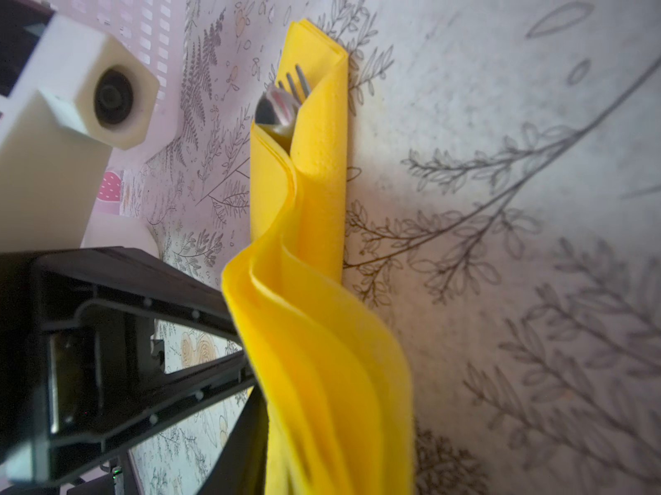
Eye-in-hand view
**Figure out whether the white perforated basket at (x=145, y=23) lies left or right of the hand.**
Left

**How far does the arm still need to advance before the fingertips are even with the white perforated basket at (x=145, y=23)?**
20.2 centimetres

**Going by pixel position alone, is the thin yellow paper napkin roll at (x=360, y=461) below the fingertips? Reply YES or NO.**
YES

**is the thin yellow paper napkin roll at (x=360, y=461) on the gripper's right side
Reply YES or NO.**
YES

